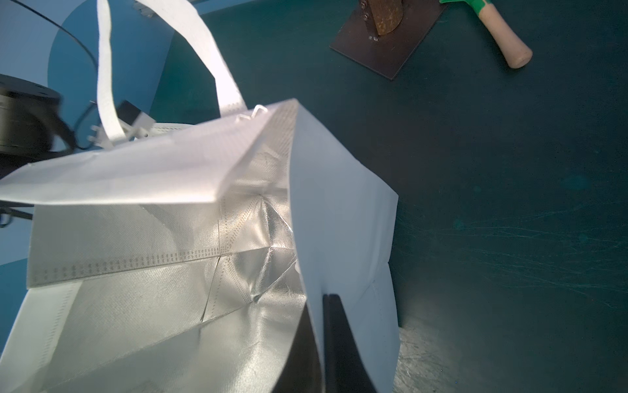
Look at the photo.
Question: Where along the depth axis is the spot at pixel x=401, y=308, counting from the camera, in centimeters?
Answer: I'd say 28.2 cm.

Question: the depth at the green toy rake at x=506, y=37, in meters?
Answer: 0.277 m or so.

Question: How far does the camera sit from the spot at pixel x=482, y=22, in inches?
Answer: Estimated at 11.8 in.

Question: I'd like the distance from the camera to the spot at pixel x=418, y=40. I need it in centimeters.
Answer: The spot at pixel x=418, y=40 sits about 33.7 cm away.

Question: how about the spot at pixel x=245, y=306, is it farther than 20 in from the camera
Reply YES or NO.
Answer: NO

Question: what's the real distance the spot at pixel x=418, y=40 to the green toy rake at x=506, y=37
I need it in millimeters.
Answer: They're about 108 mm apart.

